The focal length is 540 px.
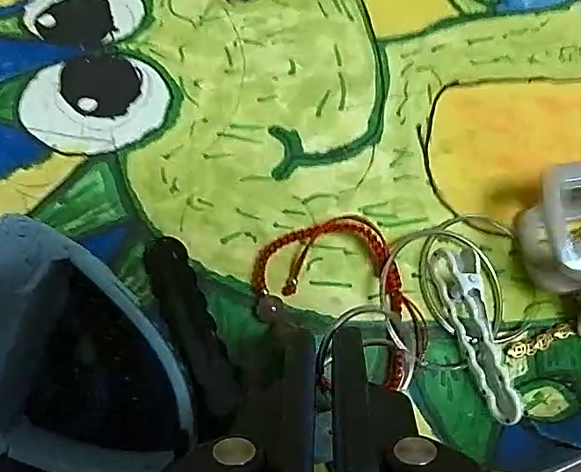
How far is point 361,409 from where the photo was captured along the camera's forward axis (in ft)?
0.298

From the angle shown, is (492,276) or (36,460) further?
(492,276)

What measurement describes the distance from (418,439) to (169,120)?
13.2cm

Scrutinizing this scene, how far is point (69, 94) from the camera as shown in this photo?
17.2 centimetres

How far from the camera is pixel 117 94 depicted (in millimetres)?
174

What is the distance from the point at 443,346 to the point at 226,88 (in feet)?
0.367

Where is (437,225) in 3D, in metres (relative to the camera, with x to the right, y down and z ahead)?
(0.048, -0.003, 0.173)

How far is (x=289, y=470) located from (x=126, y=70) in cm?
14.9

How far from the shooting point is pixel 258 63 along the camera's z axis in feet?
0.615

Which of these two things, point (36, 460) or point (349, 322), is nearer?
point (36, 460)

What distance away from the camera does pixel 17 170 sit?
0.521 feet

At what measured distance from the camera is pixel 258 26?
19.4 cm

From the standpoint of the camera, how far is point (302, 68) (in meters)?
0.189

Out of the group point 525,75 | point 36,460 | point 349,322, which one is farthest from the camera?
point 525,75

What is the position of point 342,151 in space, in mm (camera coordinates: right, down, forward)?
(17, -28, 179)

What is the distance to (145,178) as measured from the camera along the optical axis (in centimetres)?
16.5

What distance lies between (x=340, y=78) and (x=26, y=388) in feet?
0.477

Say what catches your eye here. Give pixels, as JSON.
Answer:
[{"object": "thin rings", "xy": [374, 327]}]
